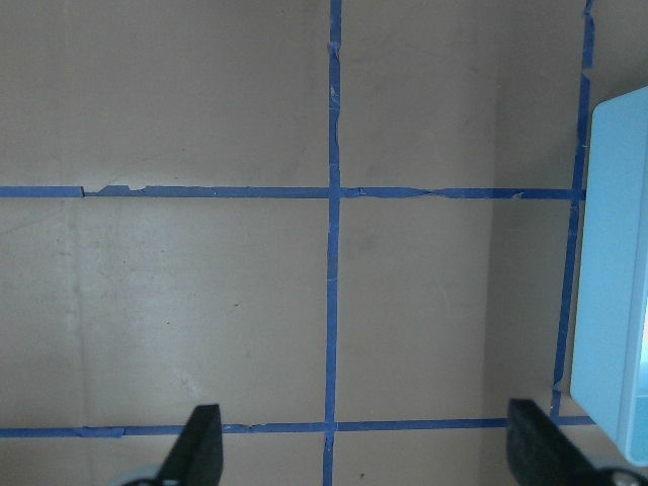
Operator: Give the depth of the spot at [261, 201] relative to the camera. Give it in cm.
Robot: Approx. 44.4 centimetres
Operator: Please report the distance between the lens and the spot at [387, 31]. Give it in cm.
Robot: Approx. 42.7 centimetres
Operator: Which is at less depth: the spot at [405, 449] or the spot at [47, 154]?
Robot: The spot at [47, 154]
Operator: Length of the straight line joining the spot at [405, 449] and the spot at [108, 324], in cm?
Robot: Approx. 32.6 centimetres
Operator: Estimate the distance between the camera and the spot at [108, 324]. Give it in cm.
Robot: Approx. 45.4 centimetres
Operator: How far does the spot at [328, 18] lie from the point of view of this shot, in cm?
Robot: Approx. 42.2 centimetres
